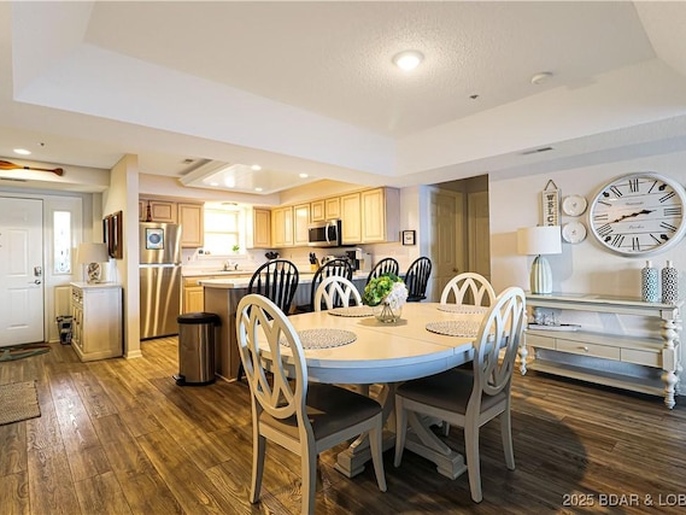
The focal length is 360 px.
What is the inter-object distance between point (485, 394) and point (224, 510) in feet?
4.49

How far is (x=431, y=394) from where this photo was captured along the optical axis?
1830 millimetres

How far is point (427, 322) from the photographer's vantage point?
2.17 metres

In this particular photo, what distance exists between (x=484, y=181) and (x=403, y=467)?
473 cm

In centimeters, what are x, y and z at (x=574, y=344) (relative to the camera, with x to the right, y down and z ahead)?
(200, 75, 308)

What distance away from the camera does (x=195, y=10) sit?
6.32 feet

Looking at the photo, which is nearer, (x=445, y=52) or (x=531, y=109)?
(x=445, y=52)

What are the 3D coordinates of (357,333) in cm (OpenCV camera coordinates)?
(8, 40, 191)

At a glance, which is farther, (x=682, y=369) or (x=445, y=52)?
(x=682, y=369)

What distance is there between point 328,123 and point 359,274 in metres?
1.82

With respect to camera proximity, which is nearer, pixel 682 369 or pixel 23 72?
pixel 23 72

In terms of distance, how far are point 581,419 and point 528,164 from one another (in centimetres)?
245

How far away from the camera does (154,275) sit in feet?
17.1

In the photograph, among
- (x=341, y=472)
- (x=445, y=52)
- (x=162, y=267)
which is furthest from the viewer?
(x=162, y=267)

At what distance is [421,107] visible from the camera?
10.7 ft

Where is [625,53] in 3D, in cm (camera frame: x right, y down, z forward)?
(187, -135, 236)

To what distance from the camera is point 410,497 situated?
174 centimetres

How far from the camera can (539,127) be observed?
300cm

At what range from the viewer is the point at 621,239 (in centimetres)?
319

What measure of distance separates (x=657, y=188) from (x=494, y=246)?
4.95ft

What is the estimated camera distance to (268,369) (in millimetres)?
1642

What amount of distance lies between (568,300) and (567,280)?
483mm

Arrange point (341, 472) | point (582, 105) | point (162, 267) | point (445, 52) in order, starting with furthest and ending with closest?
point (162, 267)
point (582, 105)
point (445, 52)
point (341, 472)
